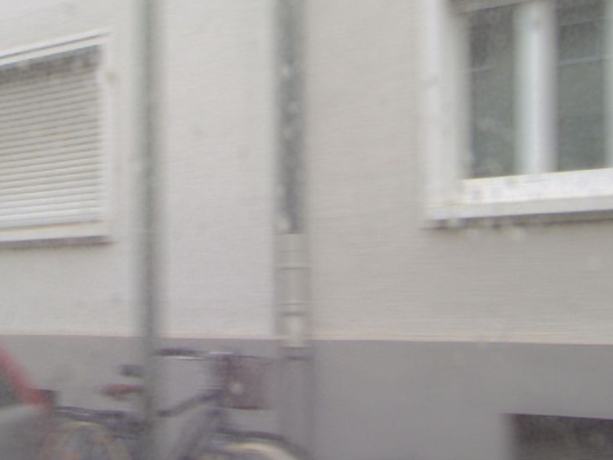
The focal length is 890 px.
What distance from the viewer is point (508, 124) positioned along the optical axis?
6.23m

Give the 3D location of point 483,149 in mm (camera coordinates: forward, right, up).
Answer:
(6260, 1187, 511)

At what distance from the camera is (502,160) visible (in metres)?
6.22

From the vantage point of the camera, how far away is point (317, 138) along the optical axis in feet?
20.7

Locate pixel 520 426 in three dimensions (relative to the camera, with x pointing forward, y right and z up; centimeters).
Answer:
(572, 134, -120)

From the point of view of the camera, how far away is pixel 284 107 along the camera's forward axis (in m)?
6.34

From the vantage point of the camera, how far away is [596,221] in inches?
218

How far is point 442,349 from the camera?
5.76 m

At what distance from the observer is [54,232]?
6995mm

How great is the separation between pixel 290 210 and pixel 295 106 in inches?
27.1

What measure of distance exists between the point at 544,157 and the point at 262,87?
1938 mm

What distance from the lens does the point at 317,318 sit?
6249 mm

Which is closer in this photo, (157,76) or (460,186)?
(157,76)

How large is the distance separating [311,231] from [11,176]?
292cm

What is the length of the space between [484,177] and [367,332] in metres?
1.28

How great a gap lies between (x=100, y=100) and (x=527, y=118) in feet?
10.9

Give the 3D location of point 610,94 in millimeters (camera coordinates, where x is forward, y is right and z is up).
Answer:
(5978, 1907, 814)

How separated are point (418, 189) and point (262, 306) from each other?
1316 mm

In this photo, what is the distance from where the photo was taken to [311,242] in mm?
6289
